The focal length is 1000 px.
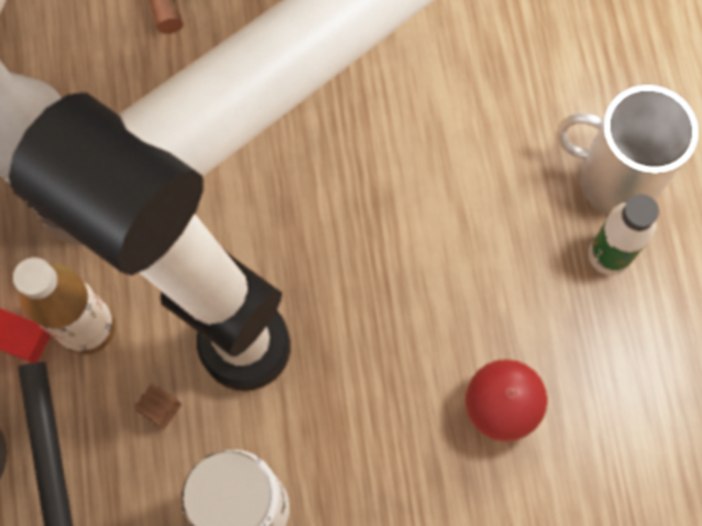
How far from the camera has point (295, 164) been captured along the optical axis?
1.005 m

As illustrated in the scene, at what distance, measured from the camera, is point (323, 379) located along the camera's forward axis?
0.935m

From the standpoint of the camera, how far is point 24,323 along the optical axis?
0.934m

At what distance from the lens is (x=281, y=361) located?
0.909 metres

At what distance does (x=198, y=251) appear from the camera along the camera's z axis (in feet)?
2.009

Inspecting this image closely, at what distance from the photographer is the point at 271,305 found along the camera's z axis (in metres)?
0.786

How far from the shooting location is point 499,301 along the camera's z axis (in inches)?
37.65
